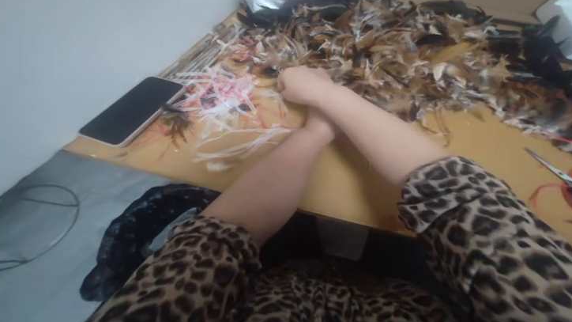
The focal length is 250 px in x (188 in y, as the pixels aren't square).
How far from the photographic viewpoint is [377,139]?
0.27m

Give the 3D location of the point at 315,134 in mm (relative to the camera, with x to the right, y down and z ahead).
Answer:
(40, -47, 334)

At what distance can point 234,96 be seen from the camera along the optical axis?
40.3cm

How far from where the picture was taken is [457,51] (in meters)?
0.35

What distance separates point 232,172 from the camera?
36.5 cm

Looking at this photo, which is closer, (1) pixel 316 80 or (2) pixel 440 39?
(1) pixel 316 80

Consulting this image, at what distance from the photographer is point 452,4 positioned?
51.5 centimetres

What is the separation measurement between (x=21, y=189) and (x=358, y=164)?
126.8 cm

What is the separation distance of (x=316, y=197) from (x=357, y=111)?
170 mm

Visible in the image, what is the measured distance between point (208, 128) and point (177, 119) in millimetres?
50

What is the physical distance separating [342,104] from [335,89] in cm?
3.6

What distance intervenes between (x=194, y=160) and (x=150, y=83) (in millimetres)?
209

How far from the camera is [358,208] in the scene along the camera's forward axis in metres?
0.36

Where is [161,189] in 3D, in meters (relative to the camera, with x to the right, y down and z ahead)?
(-0.350, 0.100, 0.766)

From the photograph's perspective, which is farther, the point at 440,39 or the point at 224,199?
the point at 440,39

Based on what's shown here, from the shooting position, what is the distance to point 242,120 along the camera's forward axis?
0.41m

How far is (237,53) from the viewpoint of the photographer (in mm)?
461

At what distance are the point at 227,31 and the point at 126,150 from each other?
39.2cm

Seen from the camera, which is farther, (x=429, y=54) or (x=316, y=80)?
(x=429, y=54)

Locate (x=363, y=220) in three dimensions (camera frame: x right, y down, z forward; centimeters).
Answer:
(10.0, 9.7, 35.1)

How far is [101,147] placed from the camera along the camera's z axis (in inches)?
14.82
